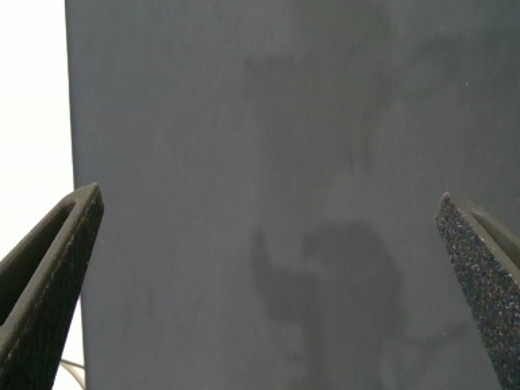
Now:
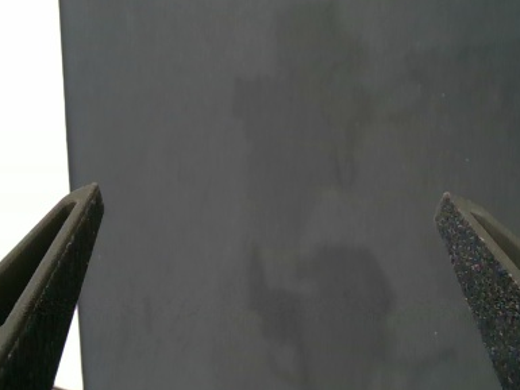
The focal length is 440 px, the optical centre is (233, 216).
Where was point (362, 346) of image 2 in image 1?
[368, 342]
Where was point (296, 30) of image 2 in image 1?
[313, 9]
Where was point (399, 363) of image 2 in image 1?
[405, 361]
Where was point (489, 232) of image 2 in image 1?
on the gripper
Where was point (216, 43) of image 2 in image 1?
[228, 21]
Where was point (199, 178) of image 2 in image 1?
[206, 164]
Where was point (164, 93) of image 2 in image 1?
[172, 73]
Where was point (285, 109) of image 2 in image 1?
[298, 94]
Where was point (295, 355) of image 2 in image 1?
[299, 348]
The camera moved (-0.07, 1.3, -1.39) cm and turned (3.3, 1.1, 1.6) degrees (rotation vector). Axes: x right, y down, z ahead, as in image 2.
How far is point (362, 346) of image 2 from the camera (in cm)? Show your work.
Match in image 1: (368, 342)
Lens distortion: small
Corrected for the turn = (368, 342) rotated by (-3.3, -1.1, -1.6) degrees = (365, 365)
Shift in y = 365 - 346 = 19 px
Pixels from centre = 365 - 216 = 149 px
Depth = (focal length * move down - pixels from centre * move ahead) / shift = (440 * 1.3 - 149 * (-1.39)) / 19 = (572 - (-207.11)) / 19 = 779.11 / 19 = 41.0 cm
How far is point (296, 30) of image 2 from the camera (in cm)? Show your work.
Match in image 1: (313, 9)
Lens distortion: small
Corrected for the turn = (313, 9) rotated by (-3.3, -1.1, -1.6) degrees = (297, 38)
Shift in y = 38 - 30 = 8 px, too small to triangulate
Depth ~ 42.2 cm
